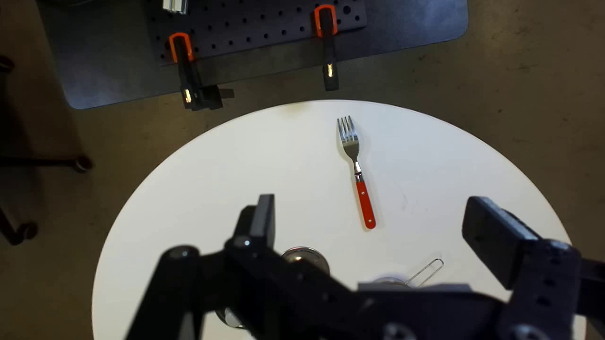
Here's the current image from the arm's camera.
Operator: Please report the distance between the lens and the bench located at x=212, y=189. I need it in millimetres. A rough figure will do. Format: JSON
Robot: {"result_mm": 600}
Operator: Distance of the spot at pixel x=365, y=174 from the lens? I need it in millimetres. A rough figure will do. Format: JSON
Robot: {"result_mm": 579}
Operator: Of the spot at pixel x=162, y=297 and the red handle located at x=364, y=205, which sits deeper in the scene? Format: JSON
Robot: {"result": "red handle located at x=364, y=205"}
Operator: Is the distance from the camera to the spot at pixel x=111, y=156 greater than the distance to the spot at pixel x=272, y=181? Format: JSON
Robot: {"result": true}
Operator: Would the spot at pixel x=119, y=124 be farther from the viewpoint than the spot at pixel x=376, y=305? Format: JSON
Robot: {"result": true}
